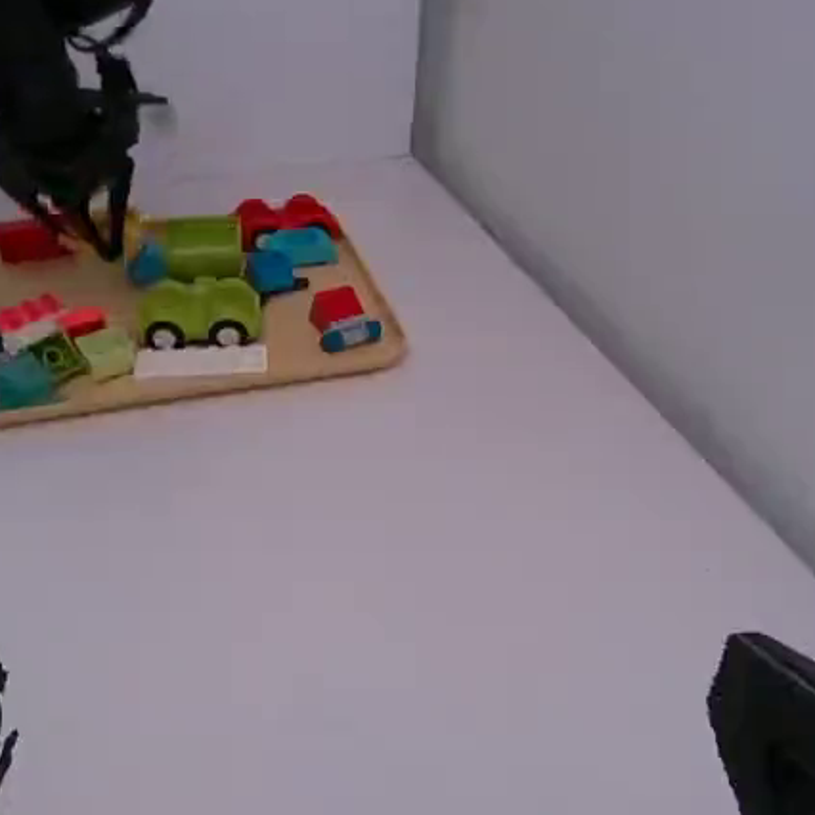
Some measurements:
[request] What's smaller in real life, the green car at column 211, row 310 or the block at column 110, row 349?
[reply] the block
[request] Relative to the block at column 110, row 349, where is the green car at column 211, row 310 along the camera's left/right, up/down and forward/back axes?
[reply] 6.6 cm to the right, 3.2 cm up and 3.5 cm forward
